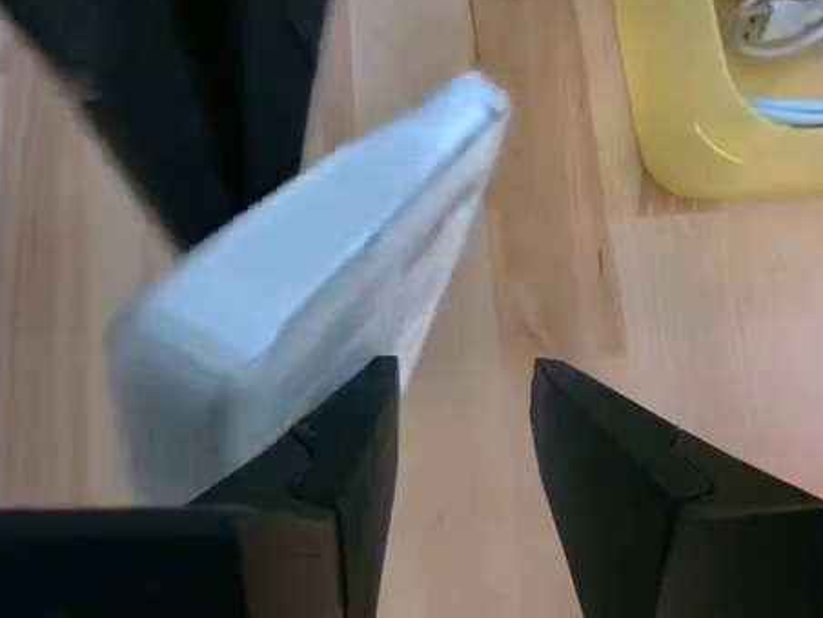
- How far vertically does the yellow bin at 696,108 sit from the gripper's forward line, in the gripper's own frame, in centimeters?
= 4.5 up
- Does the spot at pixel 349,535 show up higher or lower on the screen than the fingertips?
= lower
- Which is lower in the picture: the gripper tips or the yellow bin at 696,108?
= the gripper tips
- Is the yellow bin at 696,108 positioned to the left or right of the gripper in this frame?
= right
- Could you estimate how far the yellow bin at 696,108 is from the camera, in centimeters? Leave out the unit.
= 16.5
